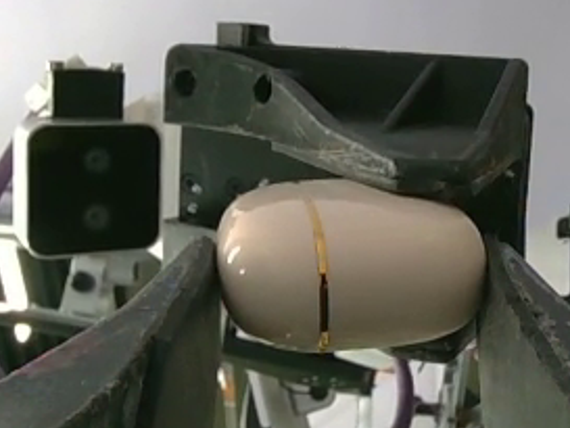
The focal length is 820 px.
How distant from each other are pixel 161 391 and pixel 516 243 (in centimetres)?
14.9

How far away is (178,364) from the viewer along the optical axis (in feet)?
0.330

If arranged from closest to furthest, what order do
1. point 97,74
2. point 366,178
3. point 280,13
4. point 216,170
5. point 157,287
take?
point 157,287 → point 366,178 → point 216,170 → point 97,74 → point 280,13

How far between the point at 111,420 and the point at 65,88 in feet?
0.652

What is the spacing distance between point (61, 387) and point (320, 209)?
56 millimetres

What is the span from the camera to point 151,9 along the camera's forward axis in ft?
2.369

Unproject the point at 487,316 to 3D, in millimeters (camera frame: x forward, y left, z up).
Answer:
(130, -32, -16)

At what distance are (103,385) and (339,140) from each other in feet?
0.299

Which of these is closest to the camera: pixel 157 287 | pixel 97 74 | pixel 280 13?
pixel 157 287

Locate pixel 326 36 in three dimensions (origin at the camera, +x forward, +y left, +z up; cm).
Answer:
(70.9, -3.7, 15.6)

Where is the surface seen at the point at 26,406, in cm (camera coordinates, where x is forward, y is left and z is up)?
(8.1, 2.4, -1.8)

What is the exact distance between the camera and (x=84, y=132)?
0.263 metres

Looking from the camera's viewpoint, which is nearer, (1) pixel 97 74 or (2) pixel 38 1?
(1) pixel 97 74

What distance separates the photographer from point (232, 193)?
243 mm

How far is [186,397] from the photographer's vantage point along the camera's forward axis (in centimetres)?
10.4

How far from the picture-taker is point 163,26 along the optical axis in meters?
0.730

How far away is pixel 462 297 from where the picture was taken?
13.3 cm

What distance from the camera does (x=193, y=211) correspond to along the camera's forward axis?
0.249 m

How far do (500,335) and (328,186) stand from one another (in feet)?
0.139

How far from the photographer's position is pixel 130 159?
10.67 inches

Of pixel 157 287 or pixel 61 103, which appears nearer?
pixel 157 287

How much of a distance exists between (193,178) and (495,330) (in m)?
0.145

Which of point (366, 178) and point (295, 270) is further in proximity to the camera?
point (366, 178)
